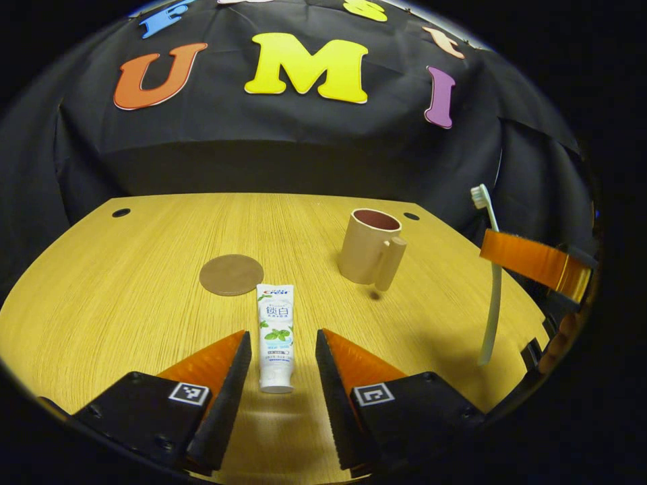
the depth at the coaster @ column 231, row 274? I'd estimate 10.9 inches.
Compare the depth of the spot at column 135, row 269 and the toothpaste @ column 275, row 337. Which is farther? The spot at column 135, row 269 lies farther out.
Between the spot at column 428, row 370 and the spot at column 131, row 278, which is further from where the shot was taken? The spot at column 131, row 278 is deeper.
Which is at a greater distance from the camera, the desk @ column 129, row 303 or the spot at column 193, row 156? The spot at column 193, row 156 is the more distant one.
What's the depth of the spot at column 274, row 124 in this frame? Approximately 20.2 inches.
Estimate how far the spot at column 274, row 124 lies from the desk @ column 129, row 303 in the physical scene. roughly 23.2 inches
